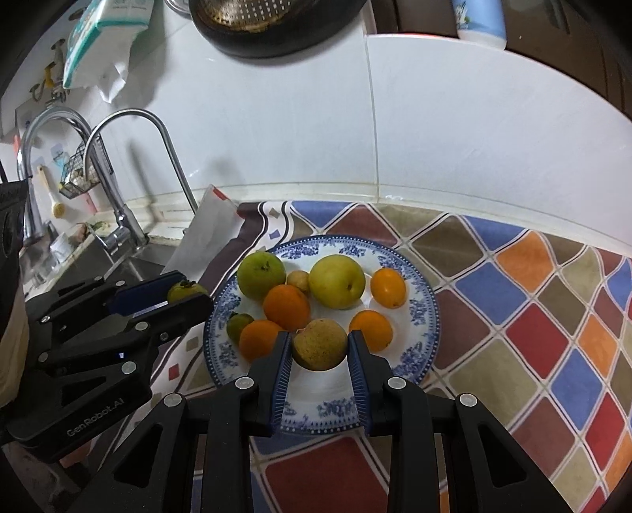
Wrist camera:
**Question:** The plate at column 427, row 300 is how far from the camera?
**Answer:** 203 mm

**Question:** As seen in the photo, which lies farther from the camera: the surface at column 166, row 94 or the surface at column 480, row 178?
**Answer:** The surface at column 166, row 94

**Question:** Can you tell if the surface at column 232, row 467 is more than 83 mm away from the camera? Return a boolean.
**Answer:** False

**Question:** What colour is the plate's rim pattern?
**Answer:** The plate's rim pattern is blue.

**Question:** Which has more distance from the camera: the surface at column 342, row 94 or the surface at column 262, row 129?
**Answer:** The surface at column 262, row 129

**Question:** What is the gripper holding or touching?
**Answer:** A round brownish fruit

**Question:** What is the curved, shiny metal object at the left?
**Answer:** A kitchen tap

